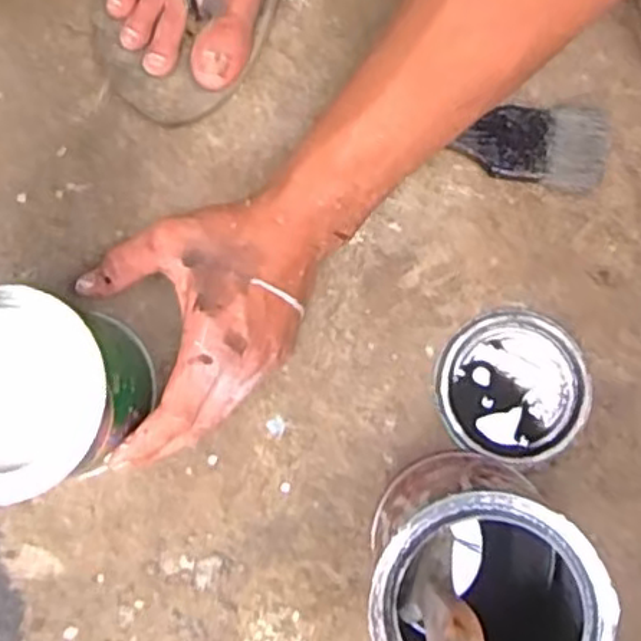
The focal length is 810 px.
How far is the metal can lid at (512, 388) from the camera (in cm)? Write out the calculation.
Edge pixels: (514, 309), (515, 466)
True size ≈ 9.5 cm
Size in the image = √((515 - 514)² + (466 - 309)²) = 157 px
Distance from the camera = focal length · true size / size in the image = 810 · 9.5 / 157 = 49.0 cm
